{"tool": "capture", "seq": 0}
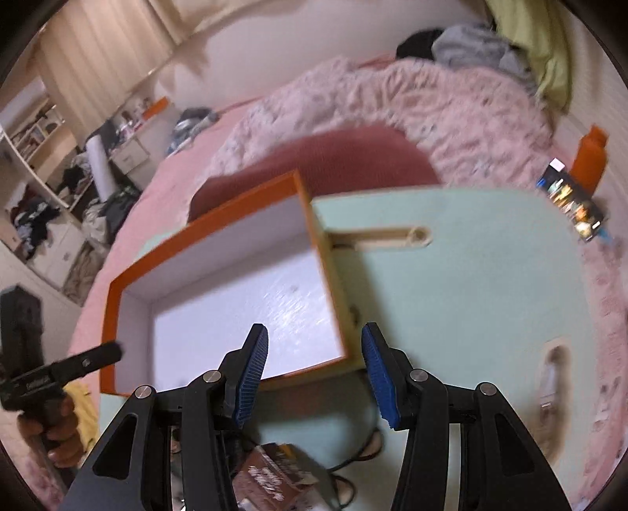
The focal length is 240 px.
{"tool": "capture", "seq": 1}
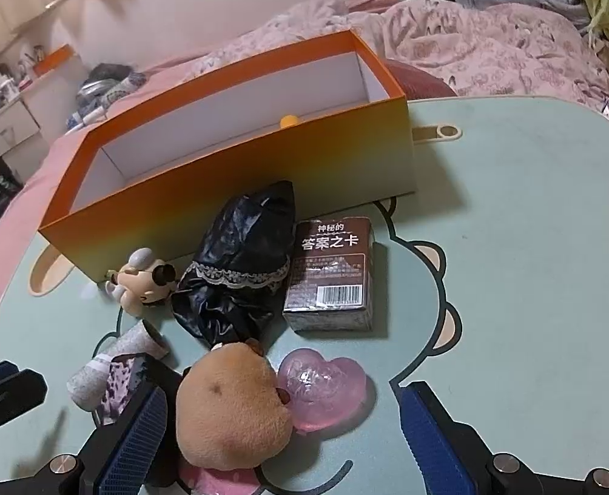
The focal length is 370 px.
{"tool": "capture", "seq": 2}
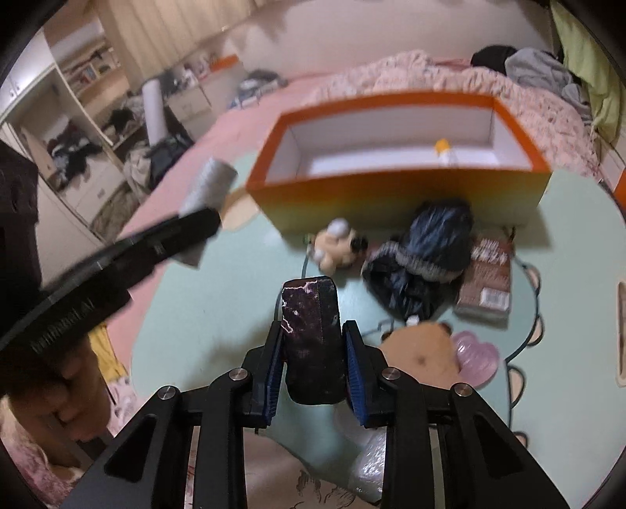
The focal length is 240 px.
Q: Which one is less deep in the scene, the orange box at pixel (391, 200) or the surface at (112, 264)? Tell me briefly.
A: the surface at (112, 264)
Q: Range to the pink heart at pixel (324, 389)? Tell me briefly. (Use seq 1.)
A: Depth: 5.8 inches.
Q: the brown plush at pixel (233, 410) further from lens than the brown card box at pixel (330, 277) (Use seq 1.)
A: No.
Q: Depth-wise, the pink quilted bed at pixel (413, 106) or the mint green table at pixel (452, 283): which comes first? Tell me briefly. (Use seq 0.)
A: Looks like the mint green table.
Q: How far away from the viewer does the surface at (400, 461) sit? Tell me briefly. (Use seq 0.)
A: It's 4.3 inches away.
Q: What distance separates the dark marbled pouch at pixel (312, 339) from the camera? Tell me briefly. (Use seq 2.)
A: Somewhere near 4.0 inches.
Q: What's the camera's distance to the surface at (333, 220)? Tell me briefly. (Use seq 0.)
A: Roughly 8.3 inches.
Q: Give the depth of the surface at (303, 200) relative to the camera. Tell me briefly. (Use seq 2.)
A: The surface at (303, 200) sits about 7.1 inches away.
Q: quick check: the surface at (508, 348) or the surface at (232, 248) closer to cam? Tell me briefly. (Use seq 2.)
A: That's the surface at (508, 348).
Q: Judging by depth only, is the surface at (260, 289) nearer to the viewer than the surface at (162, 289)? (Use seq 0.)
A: Yes.
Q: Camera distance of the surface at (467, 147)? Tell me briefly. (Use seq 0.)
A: About 15.1 inches from the camera.
